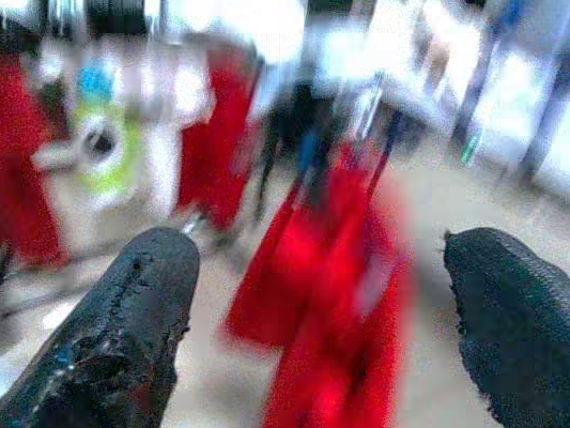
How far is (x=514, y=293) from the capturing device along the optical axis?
0.07m

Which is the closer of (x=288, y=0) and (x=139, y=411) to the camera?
(x=139, y=411)

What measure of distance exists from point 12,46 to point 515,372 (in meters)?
0.34

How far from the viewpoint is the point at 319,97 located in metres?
0.30

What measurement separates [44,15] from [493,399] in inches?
12.94

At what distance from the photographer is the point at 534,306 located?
0.228 ft

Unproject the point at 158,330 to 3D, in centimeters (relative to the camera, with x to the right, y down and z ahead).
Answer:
(-2.1, 1.9, 7.1)

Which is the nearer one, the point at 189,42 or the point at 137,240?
the point at 137,240

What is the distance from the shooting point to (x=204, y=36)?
296mm

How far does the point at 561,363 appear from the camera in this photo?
0.203 ft

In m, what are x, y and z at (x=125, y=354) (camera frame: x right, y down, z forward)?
(-0.024, 0.021, 0.063)

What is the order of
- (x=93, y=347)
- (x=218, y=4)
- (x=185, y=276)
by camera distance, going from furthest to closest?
(x=218, y=4) > (x=185, y=276) > (x=93, y=347)

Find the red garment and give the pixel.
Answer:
(328,319)

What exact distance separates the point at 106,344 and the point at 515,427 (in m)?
0.07

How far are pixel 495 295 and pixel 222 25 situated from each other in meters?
0.27

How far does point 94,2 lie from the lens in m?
0.28

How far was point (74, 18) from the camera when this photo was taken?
28.5cm

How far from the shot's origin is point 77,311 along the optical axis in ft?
0.22
